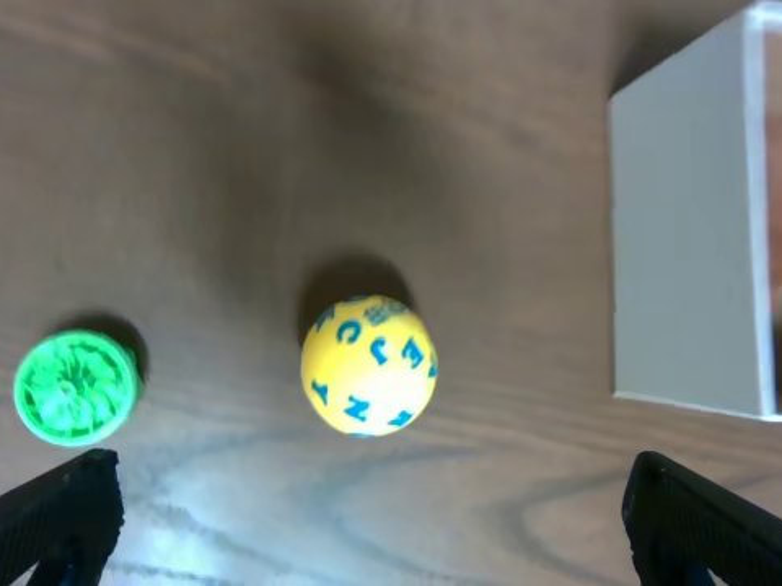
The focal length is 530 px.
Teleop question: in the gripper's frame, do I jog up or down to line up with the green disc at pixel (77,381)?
Down.
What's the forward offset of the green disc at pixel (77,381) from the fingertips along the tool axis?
12.7 cm.
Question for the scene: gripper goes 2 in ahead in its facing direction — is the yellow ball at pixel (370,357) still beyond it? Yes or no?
Yes.
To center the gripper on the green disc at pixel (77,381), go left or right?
Left.
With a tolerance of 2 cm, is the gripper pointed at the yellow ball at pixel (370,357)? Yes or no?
No.
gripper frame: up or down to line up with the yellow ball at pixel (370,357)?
Down.
